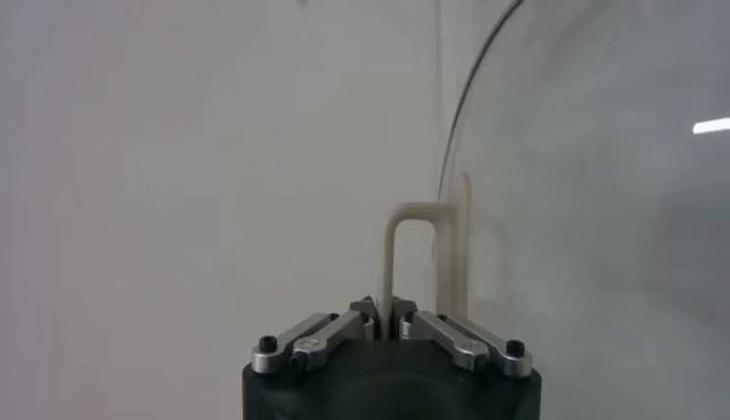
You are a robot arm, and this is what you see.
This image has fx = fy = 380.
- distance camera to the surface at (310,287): 58.6 centimetres
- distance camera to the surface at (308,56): 57.2 centimetres
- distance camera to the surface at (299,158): 57.8 centimetres
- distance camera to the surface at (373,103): 58.1 centimetres
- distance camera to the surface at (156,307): 57.2 centimetres
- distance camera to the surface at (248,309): 58.1 centimetres
